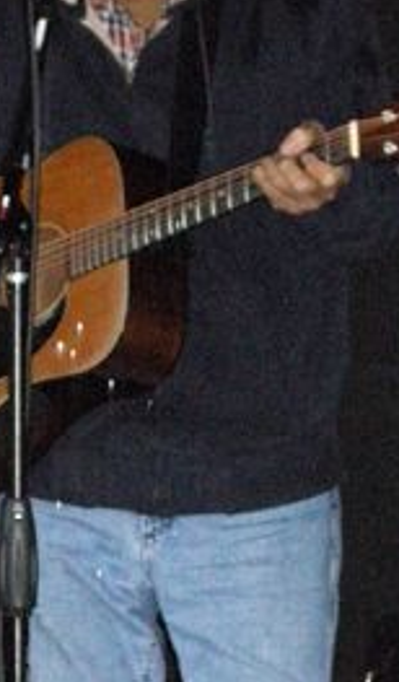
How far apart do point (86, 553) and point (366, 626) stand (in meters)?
2.70

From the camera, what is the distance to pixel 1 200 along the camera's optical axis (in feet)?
14.2

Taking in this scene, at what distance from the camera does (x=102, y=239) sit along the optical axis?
5.27 meters

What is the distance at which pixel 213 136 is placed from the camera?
5.27m

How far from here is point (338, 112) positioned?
5.16 m

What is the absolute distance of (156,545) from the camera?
5300mm

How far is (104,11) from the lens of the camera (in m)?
5.45

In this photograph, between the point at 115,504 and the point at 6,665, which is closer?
the point at 6,665

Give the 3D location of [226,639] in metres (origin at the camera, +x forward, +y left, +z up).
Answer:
(5.19, -0.03, -0.36)

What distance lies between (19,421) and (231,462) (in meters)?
1.07

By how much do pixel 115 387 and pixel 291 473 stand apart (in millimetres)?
241

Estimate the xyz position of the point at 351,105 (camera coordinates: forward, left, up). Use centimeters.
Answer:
(516, -18, 28)

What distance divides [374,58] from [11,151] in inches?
38.4

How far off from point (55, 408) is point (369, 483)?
274 cm

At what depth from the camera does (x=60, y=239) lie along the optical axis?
538 cm

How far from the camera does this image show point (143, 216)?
205 inches

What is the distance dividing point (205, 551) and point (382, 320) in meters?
2.84

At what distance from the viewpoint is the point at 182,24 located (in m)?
5.31

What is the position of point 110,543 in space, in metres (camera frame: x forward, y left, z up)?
(5.31, 0.11, -0.25)

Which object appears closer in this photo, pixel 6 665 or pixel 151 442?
pixel 6 665
